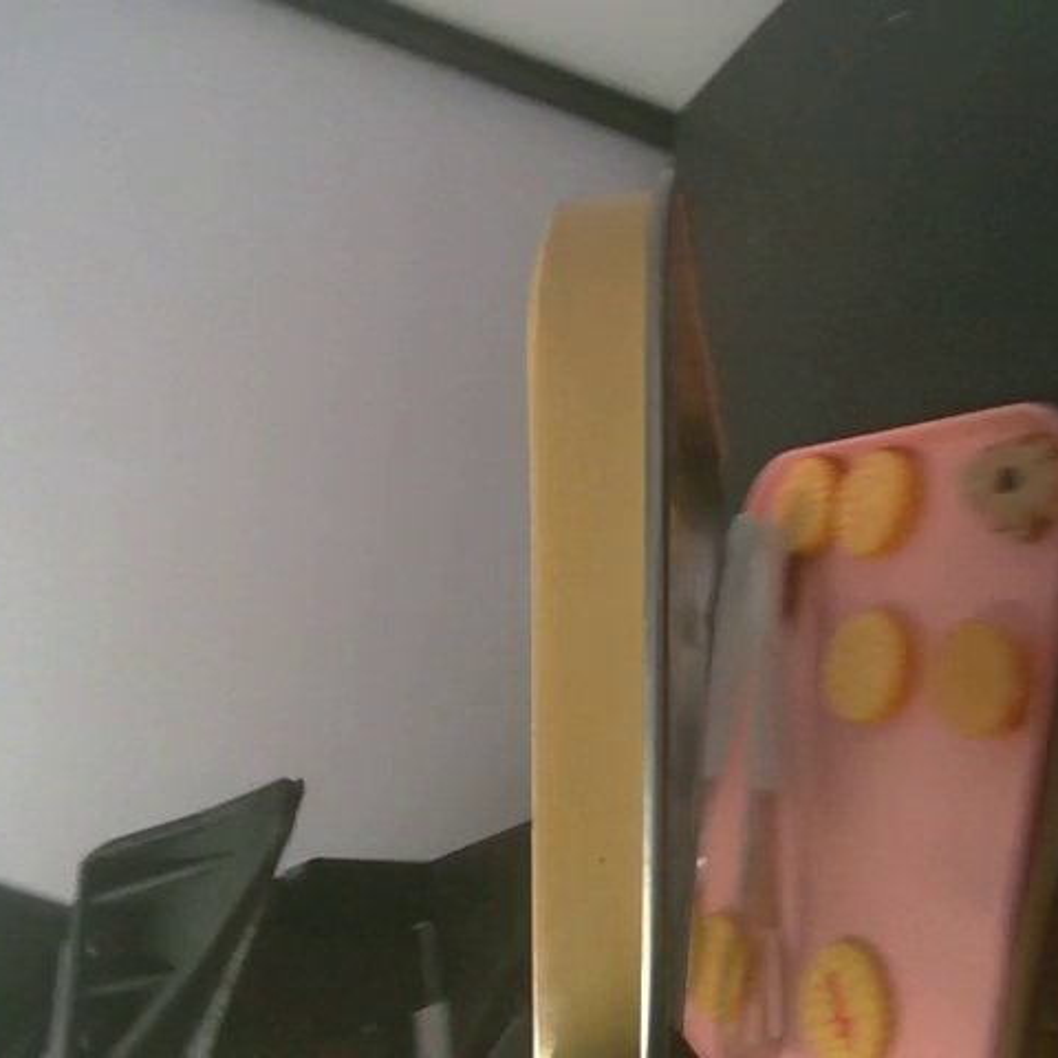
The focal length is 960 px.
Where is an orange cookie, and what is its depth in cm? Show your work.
Position in the image: (975, 666)
Edge pixels: (977, 622), (977, 737)
Apparent size = 737 − 622 = 115 px
Actual size ≈ 4.0 cm
Depth = focal length × actual size ÷ apparent size = 960 × 4.0 ÷ 115 = 33.4 cm
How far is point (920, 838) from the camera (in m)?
0.352
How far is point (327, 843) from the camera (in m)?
0.769
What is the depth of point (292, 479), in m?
0.779
